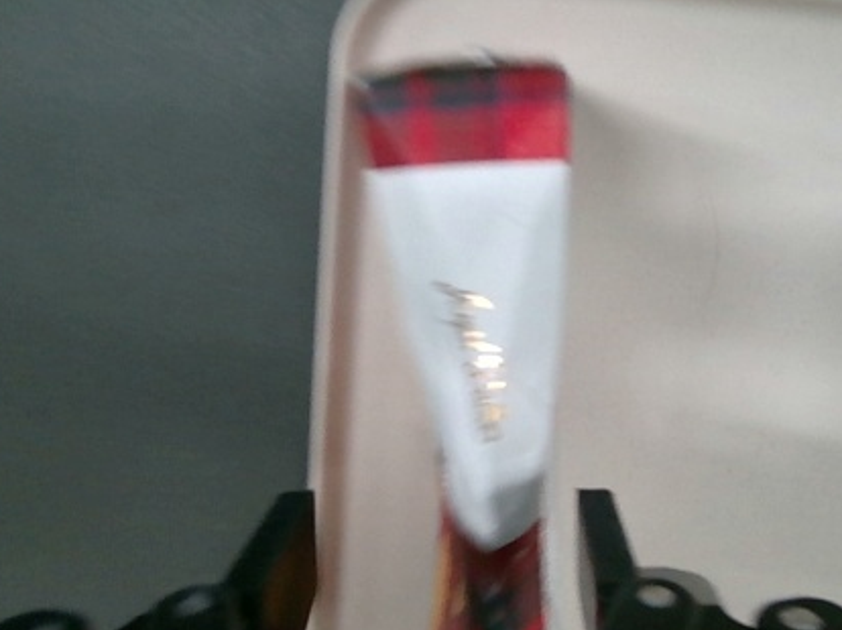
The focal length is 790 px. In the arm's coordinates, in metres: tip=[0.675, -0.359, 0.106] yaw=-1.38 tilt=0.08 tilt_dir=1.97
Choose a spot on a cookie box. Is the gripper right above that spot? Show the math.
Cookie box: at (476, 320)
Going straight down, the gripper lands at: (437, 521)
Error right in the picture: about 0.010 m
Error up in the picture: about 0.046 m
Picture right, in the arm's axes = (cos(yaw), sin(yaw)) = (cos(-1.38), sin(-1.38)) = (0.190, -0.982)
Picture up, in the arm's axes = (-sin(yaw), cos(yaw)) = (0.982, 0.190)
Move = error right * picture right + error up * picture up = 0.010 * (0.190, -0.982) + 0.046 * (0.982, 0.190) = (0.047, -0.001) m
Target = tip + move = (0.675, -0.359) + (0.047, -0.001) = (0.722, -0.360) m
Distance to move = sqrt(0.047^2 + (-0.001)^2) = 0.047 m
Lined up (within 0.02 m)? 0.047 >= 0.02, so no
